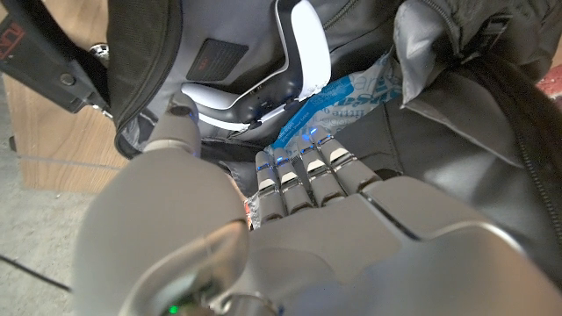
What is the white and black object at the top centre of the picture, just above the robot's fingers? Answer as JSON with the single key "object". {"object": "game controller"}
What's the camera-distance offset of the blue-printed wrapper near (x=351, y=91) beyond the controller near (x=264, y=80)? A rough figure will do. 0.04 meters
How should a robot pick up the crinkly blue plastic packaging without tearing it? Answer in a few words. Pinch it gently and lift slowly
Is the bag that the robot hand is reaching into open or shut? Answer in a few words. It is open
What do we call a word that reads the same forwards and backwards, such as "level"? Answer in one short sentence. It is called a palindrome.
